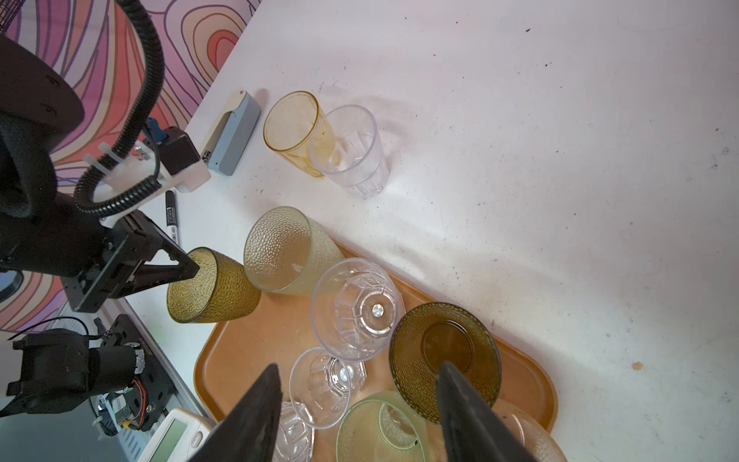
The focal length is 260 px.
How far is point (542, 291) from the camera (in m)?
0.256
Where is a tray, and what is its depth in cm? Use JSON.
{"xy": [270, 335], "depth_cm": 35.3}
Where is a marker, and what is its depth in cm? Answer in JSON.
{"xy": [170, 206], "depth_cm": 50.4}
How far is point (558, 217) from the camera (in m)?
0.268
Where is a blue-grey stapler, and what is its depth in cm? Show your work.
Position in the image: (229, 135)
Opposite edges: (215, 123), (247, 141)
Size in the image = sqrt((247 - 215)^2 + (141 - 123)^2) = 37 px
Real size: about 6.4 cm
Distance from the camera = focal length * real size / size in the image = 260 * 6.4 / 37 = 45.0 cm
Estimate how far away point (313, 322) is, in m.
0.238
